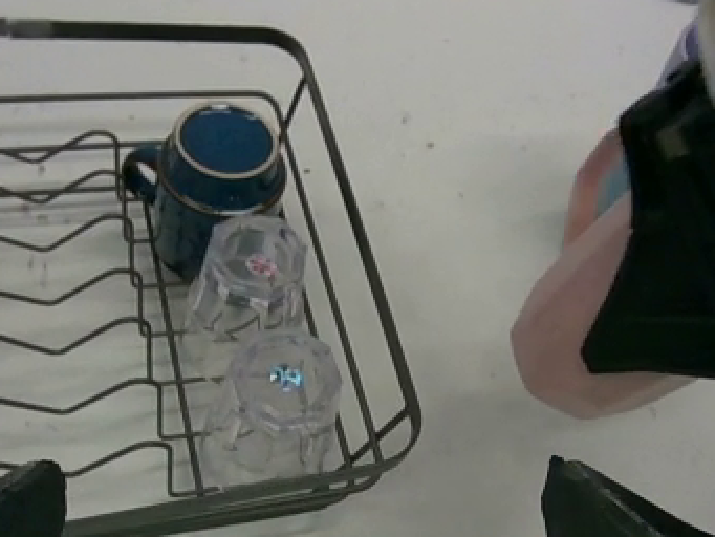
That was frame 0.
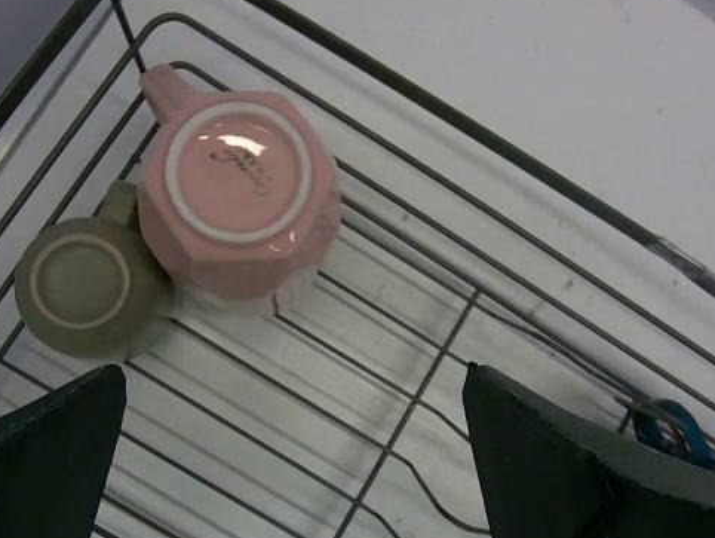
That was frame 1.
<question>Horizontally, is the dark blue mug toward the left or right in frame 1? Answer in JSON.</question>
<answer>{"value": "right"}</answer>
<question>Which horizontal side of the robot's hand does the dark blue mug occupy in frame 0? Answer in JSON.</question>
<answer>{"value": "left"}</answer>
